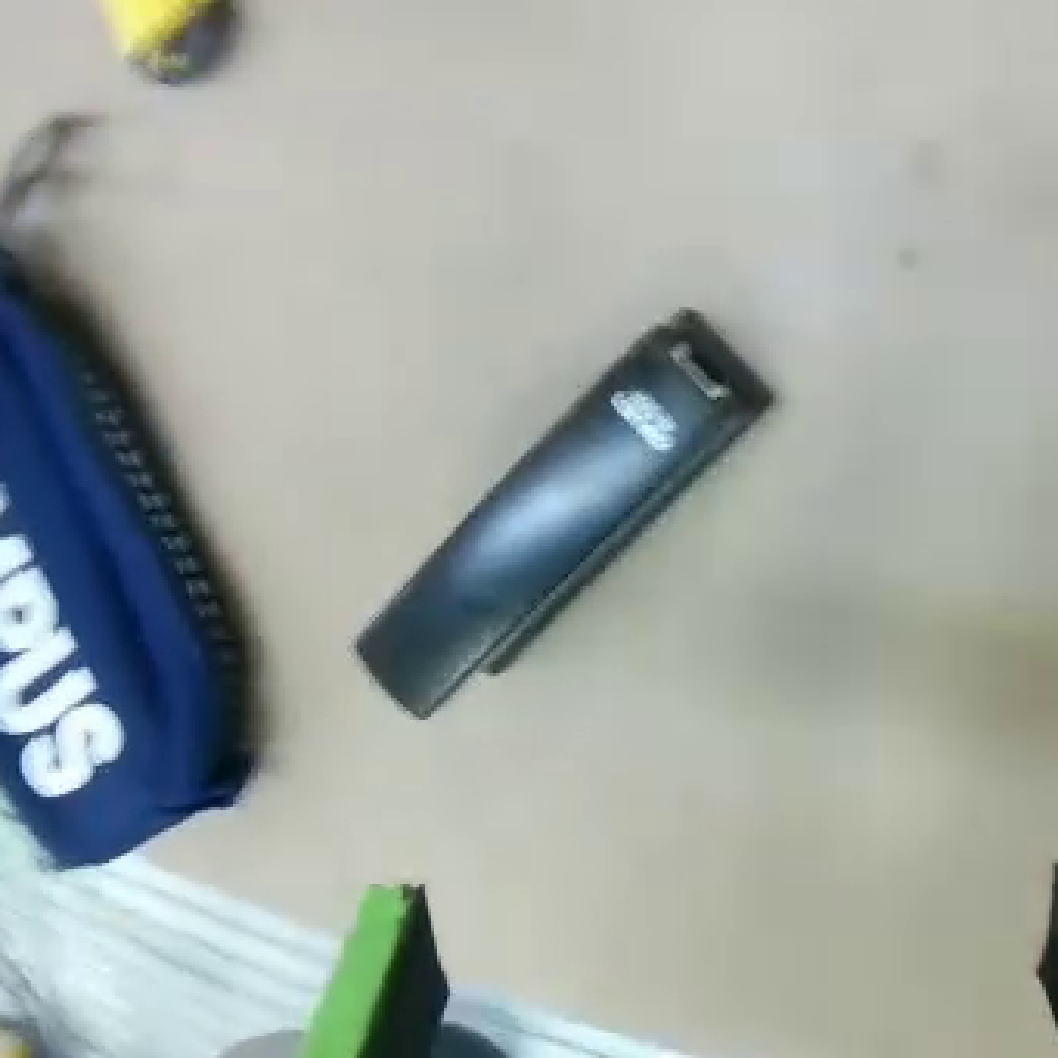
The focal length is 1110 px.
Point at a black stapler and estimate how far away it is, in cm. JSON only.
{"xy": [668, 407], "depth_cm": 24.2}
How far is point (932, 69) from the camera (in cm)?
23.3
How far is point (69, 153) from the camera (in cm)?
32.0
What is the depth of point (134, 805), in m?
0.32
